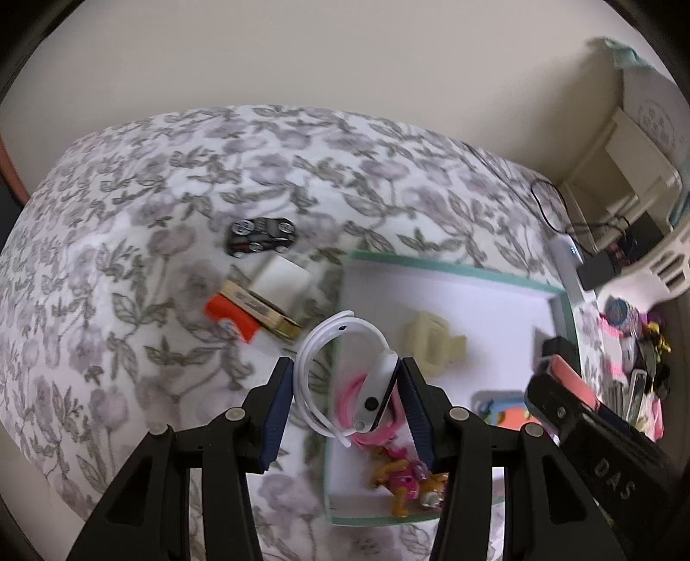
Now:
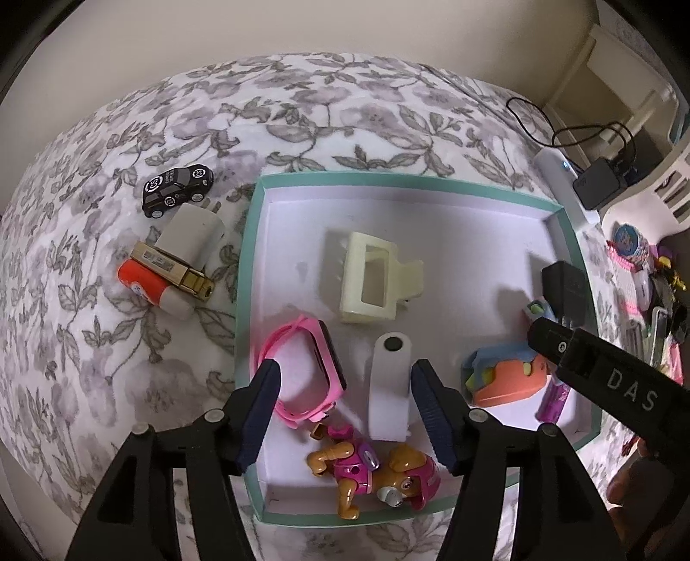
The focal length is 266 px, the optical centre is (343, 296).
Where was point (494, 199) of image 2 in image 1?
[514, 285]
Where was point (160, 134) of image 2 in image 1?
[235, 172]
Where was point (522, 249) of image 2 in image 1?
[530, 324]
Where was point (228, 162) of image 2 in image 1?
[308, 221]
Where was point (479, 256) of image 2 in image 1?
[498, 330]
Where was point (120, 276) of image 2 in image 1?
[208, 310]
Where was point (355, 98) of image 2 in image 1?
[413, 178]
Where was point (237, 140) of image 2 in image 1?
[316, 201]
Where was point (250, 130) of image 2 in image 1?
[328, 195]
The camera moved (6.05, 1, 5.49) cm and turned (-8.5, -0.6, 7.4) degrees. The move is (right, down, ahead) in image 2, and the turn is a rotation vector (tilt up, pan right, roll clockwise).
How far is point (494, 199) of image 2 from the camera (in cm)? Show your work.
Match in image 1: (514, 285)
Lens distortion: too large to triangulate
Depth by eye ≈ 19.6 cm
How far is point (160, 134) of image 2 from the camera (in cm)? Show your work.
Match in image 1: (235, 172)
Lens distortion: too large to triangulate
Depth by eye ≈ 22.1 cm
